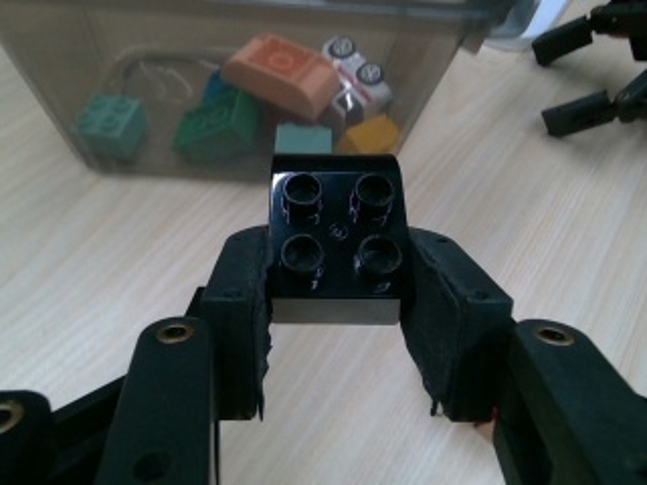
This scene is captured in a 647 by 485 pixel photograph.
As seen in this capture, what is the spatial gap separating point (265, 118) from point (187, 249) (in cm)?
8.5

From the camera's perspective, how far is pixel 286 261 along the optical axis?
9.2 cm

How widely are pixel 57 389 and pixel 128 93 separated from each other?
5.56 inches

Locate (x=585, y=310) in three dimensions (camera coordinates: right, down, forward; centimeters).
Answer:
(14.8, 3.8, 25.6)

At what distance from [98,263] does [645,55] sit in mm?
417

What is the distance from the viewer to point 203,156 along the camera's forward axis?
0.800ft

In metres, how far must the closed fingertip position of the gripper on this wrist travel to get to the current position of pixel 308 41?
0.107

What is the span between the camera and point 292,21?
6.40 inches

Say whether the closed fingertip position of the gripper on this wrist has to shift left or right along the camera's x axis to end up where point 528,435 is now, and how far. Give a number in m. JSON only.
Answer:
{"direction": "right", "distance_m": 0.029}

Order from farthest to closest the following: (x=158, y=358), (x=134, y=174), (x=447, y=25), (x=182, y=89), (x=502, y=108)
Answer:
(x=502, y=108) → (x=134, y=174) → (x=182, y=89) → (x=447, y=25) → (x=158, y=358)

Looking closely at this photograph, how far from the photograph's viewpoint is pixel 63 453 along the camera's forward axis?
5.9cm

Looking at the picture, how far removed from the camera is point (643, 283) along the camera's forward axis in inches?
10.68

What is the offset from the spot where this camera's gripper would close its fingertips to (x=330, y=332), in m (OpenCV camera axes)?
(0.000, 0.039, 0.114)

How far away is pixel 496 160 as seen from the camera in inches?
12.26

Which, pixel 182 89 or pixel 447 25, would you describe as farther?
pixel 182 89

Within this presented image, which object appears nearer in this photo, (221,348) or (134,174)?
(221,348)

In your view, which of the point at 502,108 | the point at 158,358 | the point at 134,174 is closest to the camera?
the point at 158,358

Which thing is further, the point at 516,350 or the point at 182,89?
the point at 182,89

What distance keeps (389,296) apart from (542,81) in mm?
348

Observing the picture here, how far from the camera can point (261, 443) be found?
0.196m

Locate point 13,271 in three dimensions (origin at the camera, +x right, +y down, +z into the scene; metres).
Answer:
(-0.163, 0.015, 0.220)

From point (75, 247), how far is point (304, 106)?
0.145m

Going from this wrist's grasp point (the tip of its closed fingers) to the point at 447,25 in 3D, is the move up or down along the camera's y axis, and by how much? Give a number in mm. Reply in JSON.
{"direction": "up", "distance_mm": 87}

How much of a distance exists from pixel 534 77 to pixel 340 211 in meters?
0.338

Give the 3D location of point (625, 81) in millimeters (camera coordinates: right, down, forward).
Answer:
(253, -135, 380)

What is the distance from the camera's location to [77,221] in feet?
0.792

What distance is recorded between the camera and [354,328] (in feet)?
0.759
